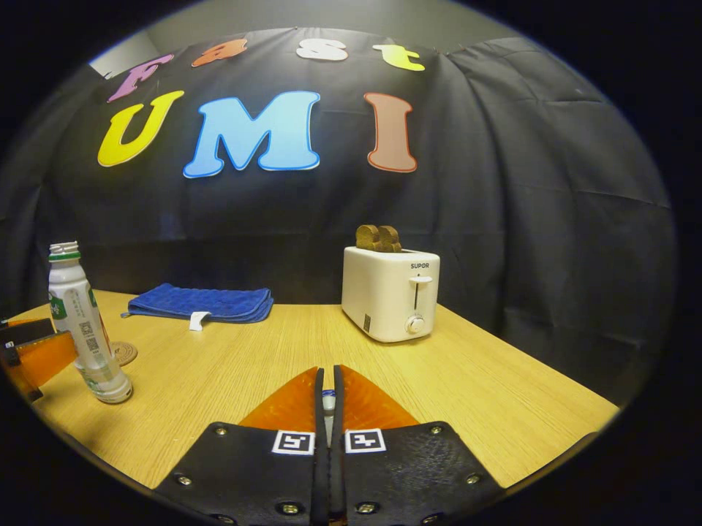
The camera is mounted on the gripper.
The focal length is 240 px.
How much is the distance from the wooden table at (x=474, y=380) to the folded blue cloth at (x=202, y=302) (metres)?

About 0.525 m.

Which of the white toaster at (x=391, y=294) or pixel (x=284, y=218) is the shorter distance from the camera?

The white toaster at (x=391, y=294).

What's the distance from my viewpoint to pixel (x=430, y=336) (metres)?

About 0.372 m.

